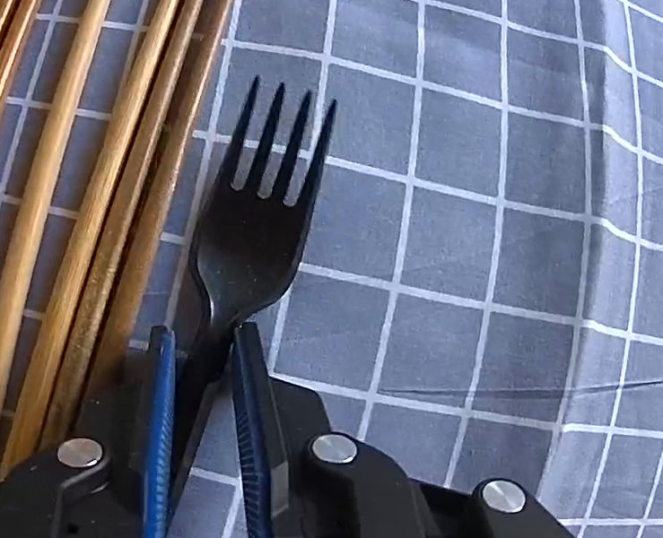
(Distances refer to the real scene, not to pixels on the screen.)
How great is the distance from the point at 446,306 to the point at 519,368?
2.7 centimetres

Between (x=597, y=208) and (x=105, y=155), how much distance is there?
0.13 meters

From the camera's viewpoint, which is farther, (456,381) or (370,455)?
(456,381)

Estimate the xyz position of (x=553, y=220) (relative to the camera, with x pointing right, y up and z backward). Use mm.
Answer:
(62, 12, -143)

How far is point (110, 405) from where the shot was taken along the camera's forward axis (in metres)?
0.09

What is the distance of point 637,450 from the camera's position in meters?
0.14

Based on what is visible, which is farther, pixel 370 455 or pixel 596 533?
pixel 596 533

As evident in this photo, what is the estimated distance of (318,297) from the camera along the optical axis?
0.13 m

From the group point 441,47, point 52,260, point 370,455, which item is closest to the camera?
point 370,455

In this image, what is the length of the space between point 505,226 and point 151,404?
0.10 metres

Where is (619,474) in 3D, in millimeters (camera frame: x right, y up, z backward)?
(89, -62, -142)

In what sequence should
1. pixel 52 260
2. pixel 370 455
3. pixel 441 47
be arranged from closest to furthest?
1. pixel 370 455
2. pixel 52 260
3. pixel 441 47

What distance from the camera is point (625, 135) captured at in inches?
5.90

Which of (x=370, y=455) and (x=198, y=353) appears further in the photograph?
(x=198, y=353)

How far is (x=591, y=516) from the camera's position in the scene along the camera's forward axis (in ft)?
0.46

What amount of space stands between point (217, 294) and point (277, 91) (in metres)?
0.05

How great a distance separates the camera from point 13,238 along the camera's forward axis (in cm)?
12.0

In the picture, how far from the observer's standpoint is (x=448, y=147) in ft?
0.47

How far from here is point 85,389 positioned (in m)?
0.12

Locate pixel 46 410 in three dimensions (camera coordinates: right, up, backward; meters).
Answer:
(-0.067, -0.036, -0.119)

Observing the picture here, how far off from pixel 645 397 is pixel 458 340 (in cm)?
6.8

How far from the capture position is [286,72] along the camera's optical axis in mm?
138
